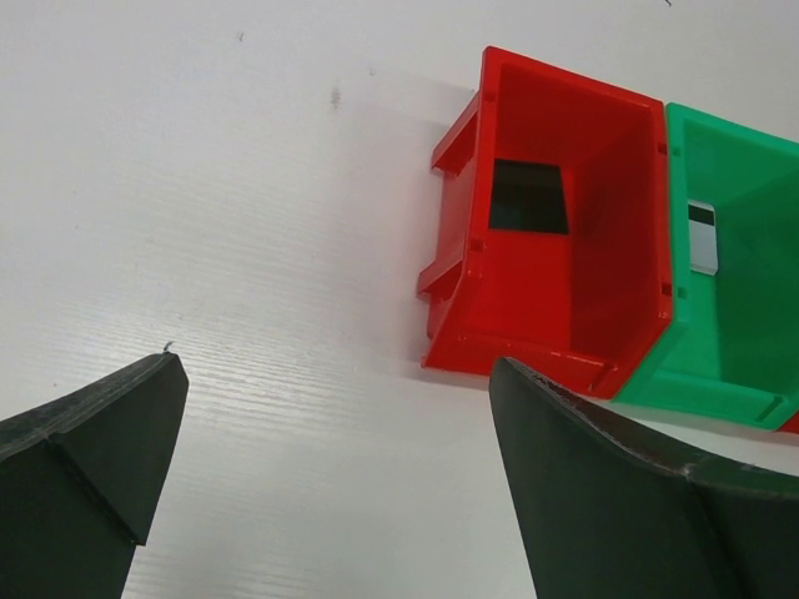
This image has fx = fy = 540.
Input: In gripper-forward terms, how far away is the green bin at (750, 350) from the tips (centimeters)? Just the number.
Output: 12.6
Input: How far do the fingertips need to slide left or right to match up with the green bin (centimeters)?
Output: right by 27.1
